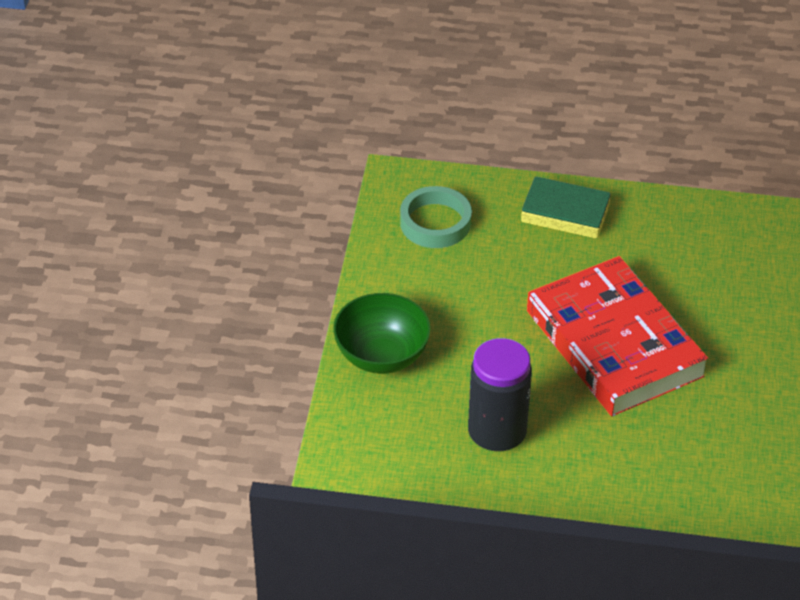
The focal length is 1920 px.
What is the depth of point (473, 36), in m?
4.19
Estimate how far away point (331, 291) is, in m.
3.66
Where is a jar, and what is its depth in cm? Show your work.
Position in the image: (499, 394)
Opposite edges: (470, 392), (529, 397)
Size in the image = sqrt((529 - 470)**2 + (397 - 392)**2) = 59 px
Actual size ~ 7.1 cm
Distance from the camera = focal length * actual size / size in the image = 1920 * 7.1 / 59 = 231.1 cm
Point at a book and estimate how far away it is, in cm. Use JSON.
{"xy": [616, 335], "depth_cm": 242.9}
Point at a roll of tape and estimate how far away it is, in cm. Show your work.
Position in the image: (435, 235)
Opposite edges: (400, 217), (470, 217)
Size in the image = 470 - 400 = 70 px
Actual size ~ 9.5 cm
Distance from the camera = focal length * actual size / size in the image = 1920 * 9.5 / 70 = 260.6 cm
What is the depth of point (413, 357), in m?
2.39
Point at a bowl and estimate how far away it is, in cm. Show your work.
Position in the image: (381, 332)
Opposite edges: (334, 333), (429, 333)
Size in the image = 429 - 334 = 95 px
Actual size ~ 12.1 cm
Distance from the camera = focal length * actual size / size in the image = 1920 * 12.1 / 95 = 244.5 cm
